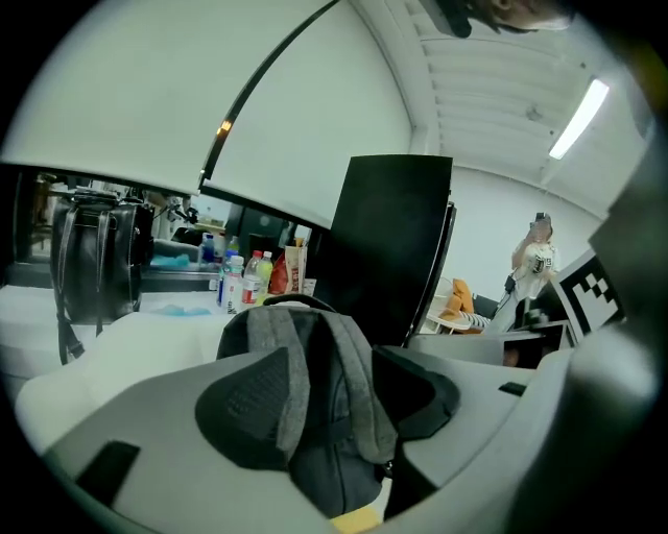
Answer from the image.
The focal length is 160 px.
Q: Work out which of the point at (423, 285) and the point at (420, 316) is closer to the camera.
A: The point at (423, 285)
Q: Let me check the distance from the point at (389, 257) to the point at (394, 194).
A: 7.4 inches
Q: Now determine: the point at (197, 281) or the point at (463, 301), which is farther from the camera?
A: The point at (463, 301)
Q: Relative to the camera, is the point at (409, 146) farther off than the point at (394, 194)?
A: Yep
